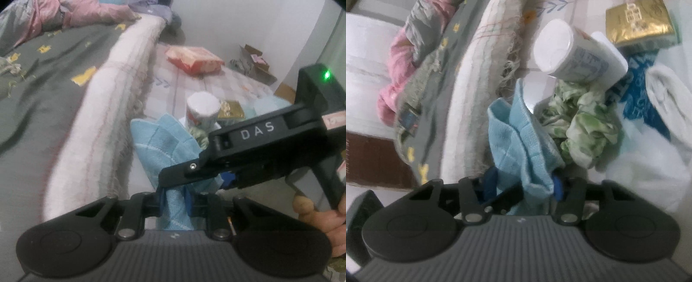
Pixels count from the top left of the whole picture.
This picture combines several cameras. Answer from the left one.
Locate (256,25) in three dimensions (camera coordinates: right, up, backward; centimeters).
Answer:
(96.2, 142.8, -134.2)

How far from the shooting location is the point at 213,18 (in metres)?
1.37

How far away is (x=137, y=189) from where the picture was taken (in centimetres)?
18.8

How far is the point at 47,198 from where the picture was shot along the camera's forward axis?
94mm

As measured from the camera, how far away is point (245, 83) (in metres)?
0.54

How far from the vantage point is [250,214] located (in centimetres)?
7.1

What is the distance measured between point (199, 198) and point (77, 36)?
2.025ft

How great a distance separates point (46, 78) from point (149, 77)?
0.759 ft

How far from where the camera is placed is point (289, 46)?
46.08 inches

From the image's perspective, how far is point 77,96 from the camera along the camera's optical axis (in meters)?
0.17

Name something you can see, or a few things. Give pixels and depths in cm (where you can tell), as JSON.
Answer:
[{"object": "rolled white blanket", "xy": [103, 121], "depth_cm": 16.5}, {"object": "red packet", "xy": [194, 58], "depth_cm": 40.5}, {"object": "grey quilt", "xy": [39, 91]}, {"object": "light blue checked cloth", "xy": [166, 149]}]

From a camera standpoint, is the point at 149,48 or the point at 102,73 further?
the point at 149,48

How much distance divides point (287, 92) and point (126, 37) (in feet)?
1.53

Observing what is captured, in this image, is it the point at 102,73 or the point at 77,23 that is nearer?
the point at 102,73

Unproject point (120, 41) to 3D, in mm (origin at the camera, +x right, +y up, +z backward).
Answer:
(-149, 281, -351)

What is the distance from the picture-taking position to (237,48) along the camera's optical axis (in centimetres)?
163.3

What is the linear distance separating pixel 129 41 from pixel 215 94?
0.888 feet

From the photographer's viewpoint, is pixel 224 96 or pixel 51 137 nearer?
pixel 51 137
